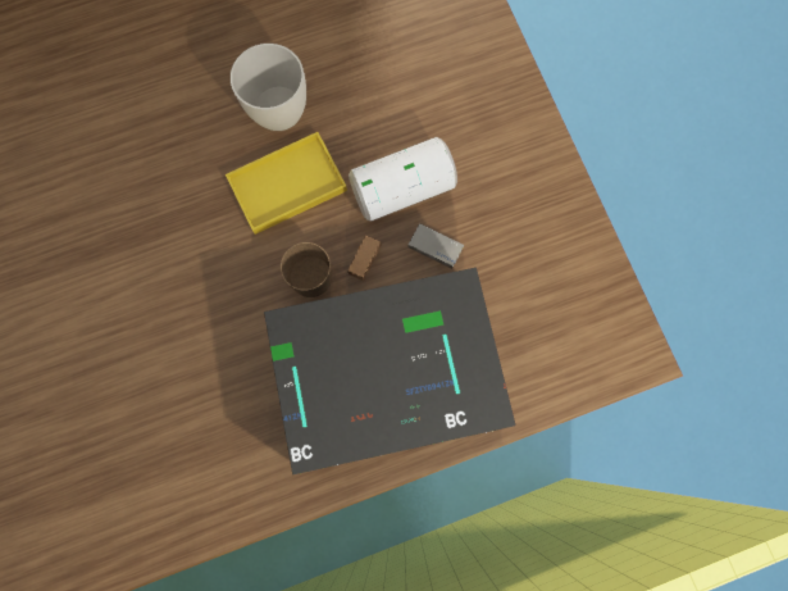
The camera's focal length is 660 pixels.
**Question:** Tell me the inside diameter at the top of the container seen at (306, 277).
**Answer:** About 2.2 in

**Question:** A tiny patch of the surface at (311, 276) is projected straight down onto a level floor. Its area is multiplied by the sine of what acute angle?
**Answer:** About 90°

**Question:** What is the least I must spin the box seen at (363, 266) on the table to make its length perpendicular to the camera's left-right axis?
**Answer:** About 27°

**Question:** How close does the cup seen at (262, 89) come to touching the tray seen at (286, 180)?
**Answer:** About 0.9 in

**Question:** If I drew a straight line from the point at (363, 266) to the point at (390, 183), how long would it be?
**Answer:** About 4.1 in

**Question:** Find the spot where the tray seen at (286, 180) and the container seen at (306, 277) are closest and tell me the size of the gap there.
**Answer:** About 2.2 in

